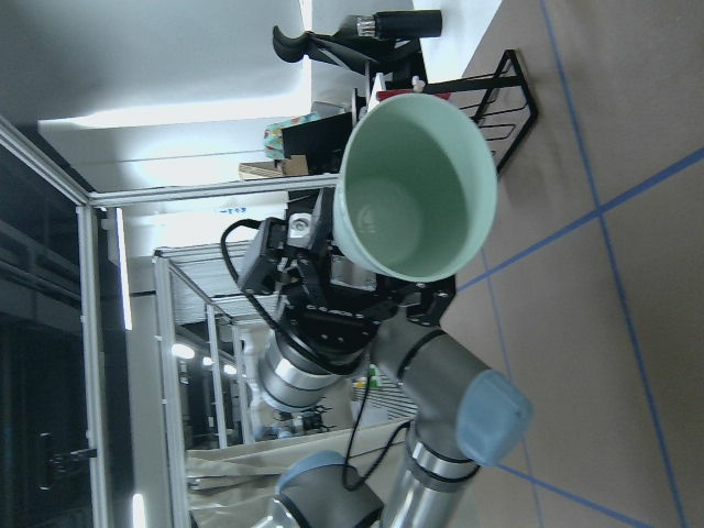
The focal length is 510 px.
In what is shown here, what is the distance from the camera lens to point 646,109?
0.551m

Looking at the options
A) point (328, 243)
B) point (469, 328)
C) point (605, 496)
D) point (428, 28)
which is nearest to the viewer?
point (328, 243)

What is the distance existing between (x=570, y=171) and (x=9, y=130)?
1.054 metres

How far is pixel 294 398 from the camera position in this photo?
45.2cm

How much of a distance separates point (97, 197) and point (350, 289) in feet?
4.009

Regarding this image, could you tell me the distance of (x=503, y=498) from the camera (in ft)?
3.619

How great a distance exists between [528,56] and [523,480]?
775 millimetres

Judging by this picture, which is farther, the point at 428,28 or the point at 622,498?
the point at 428,28

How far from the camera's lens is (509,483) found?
3.463ft

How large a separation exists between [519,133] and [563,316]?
29.9 centimetres

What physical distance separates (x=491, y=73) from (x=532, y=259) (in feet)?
1.128

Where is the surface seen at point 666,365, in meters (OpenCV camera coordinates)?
(0.354, 0.117, 0.571)

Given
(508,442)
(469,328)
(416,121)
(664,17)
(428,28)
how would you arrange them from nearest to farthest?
(416,121) → (508,442) → (664,17) → (469,328) → (428,28)

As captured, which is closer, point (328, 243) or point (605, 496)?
point (328, 243)

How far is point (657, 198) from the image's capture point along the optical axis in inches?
21.77

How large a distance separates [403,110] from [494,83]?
60.6 centimetres

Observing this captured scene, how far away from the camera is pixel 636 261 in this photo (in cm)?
59.9

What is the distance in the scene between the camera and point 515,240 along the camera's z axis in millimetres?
902

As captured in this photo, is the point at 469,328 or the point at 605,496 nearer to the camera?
the point at 605,496

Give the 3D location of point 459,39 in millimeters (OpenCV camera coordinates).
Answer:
(270, -563, 1279)

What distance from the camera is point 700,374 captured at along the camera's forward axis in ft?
1.715

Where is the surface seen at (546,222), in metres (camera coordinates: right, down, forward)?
(0.303, -0.061, 0.792)

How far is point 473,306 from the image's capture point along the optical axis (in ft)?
3.782
